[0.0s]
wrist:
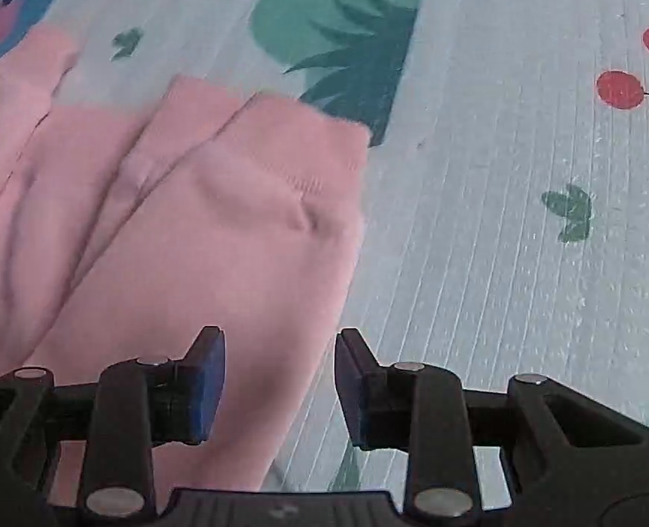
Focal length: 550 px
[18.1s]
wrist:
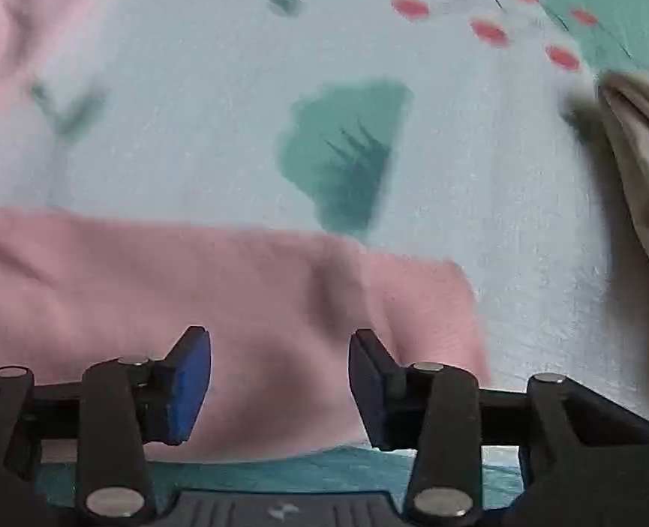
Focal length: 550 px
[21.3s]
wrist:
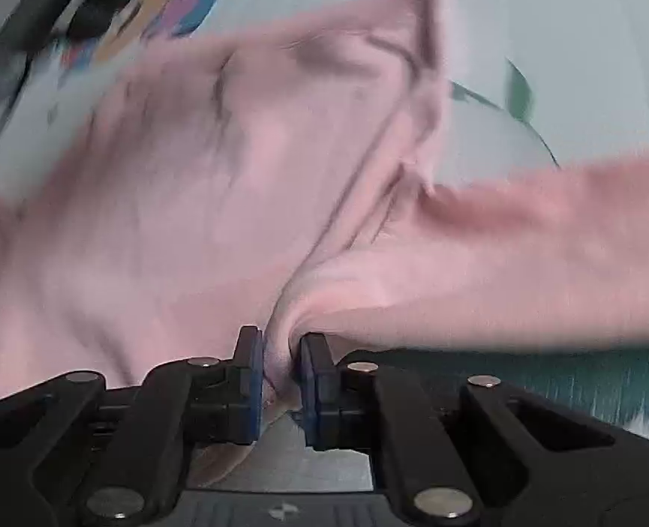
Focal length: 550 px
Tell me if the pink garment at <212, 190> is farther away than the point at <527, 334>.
yes
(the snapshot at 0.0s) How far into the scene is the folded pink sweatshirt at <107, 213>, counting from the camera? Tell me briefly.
About 22.5cm.
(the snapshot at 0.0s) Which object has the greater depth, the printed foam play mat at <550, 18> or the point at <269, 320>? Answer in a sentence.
The printed foam play mat at <550, 18> is the farther one.
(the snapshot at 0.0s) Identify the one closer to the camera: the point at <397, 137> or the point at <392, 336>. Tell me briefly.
the point at <392, 336>
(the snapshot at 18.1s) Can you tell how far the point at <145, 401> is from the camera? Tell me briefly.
Roughly 9.7cm.
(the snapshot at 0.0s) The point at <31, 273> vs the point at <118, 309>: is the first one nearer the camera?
no
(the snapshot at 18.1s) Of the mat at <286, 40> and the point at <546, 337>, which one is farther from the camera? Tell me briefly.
The mat at <286, 40>, I'd say.
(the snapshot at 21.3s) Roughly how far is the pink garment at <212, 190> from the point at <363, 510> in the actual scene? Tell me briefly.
About 27.2cm, straight-line.
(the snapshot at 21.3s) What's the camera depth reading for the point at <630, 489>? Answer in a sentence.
The depth is 5.8cm.
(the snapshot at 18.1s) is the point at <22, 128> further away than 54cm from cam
no
